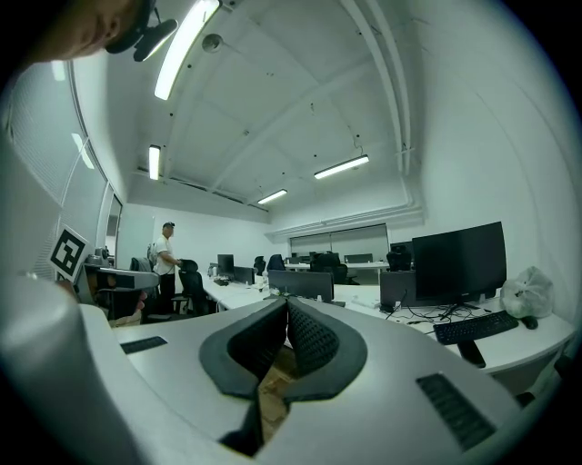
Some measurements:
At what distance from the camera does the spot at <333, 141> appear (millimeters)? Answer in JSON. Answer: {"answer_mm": 2552}
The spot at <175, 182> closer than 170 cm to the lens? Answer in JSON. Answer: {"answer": false}
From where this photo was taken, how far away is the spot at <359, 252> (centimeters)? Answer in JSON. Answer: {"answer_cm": 376.1}
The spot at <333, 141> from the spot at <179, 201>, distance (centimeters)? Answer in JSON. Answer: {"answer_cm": 440.0}
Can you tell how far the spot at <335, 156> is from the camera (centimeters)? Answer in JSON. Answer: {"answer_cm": 304.0}
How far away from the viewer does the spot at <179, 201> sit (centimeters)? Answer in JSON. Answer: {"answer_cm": 338.8}
